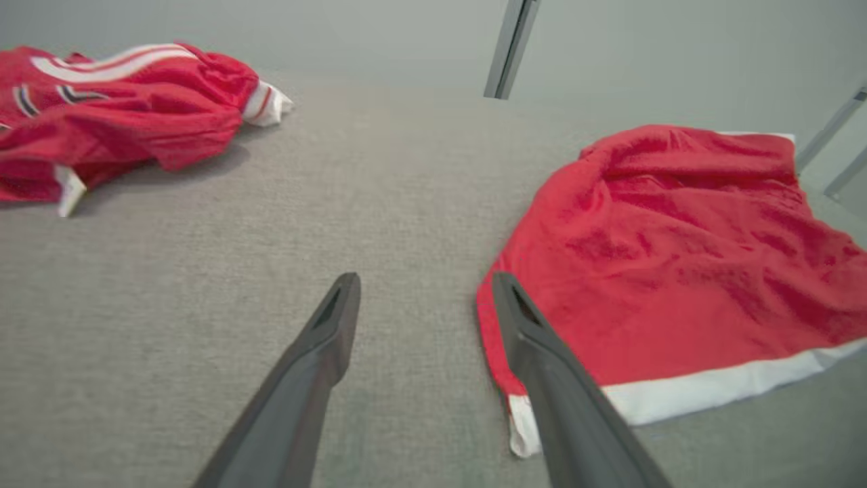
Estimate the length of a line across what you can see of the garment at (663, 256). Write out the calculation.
Physical size: about 18.6 cm
Opposite edges: (630, 130), (703, 408)
Apparent size = sqrt((703 - 630)^2 + (408 - 130)^2) = 287 px
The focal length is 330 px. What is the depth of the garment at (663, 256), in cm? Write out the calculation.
Distance = focal length * physical size / apparent size = 330 * 18.6 / 287 = 21.4 cm
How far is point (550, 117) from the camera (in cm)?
35.8
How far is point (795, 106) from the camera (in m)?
0.807
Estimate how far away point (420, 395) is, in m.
0.142
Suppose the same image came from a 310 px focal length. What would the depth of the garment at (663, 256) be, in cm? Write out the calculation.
Distance = focal length * physical size / apparent size = 310 * 18.6 / 287 = 20.1 cm
